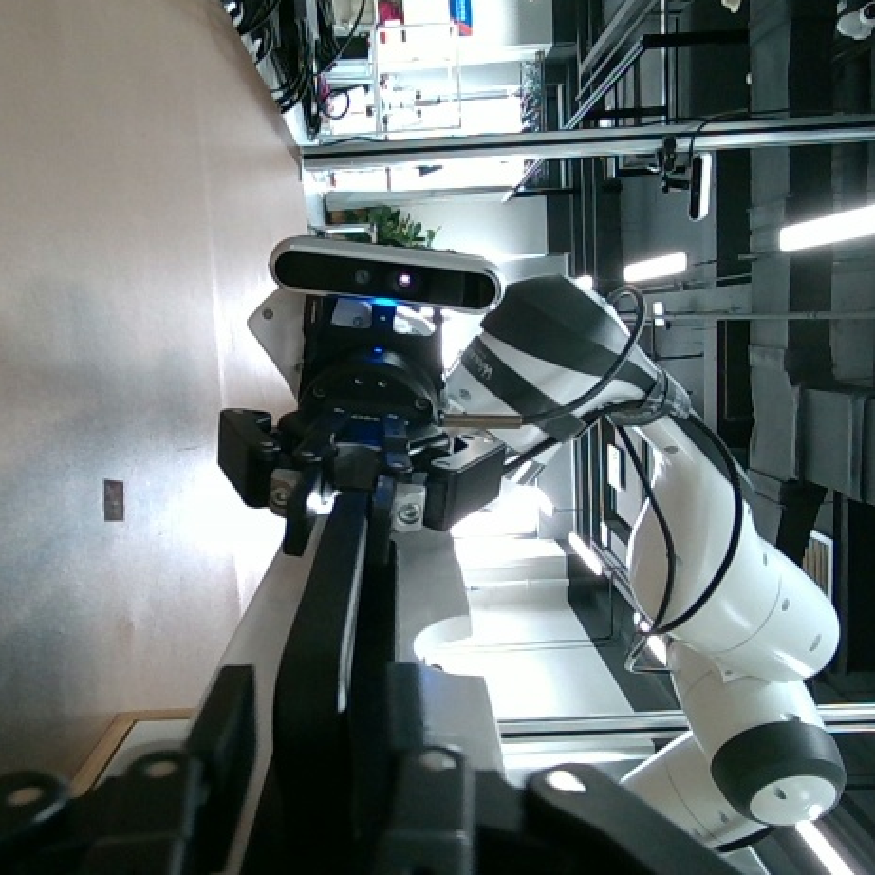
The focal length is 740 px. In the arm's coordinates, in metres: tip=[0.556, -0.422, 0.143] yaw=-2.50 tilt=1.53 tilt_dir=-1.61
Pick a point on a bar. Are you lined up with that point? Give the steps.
Bar: at (335, 591)
Going straight down, the gripper lands at: (322, 705)
Gap right in the image: about -0.013 m
Gap up in the image: about 0.022 m
Image right, in the arm's axes = (cos(yaw), sin(yaw)) = (cos(-2.50), sin(-2.50)) = (-0.801, -0.598)
Image up, in the arm's axes = (-sin(yaw), cos(yaw)) = (0.598, -0.801)
Move = gap right * image right + gap up * image up = -0.013 * (-0.801, -0.598) + 0.022 * (0.598, -0.801) = (0.024, -0.010) m
Target = tip + move = (0.556, -0.422) + (0.024, -0.010) = (0.580, -0.432) m
Length of the move = sqrt(0.024^2 + (-0.010)^2) = 0.026 m
Lined up (within 0.02 m)? 0.026 >= 0.02, so no
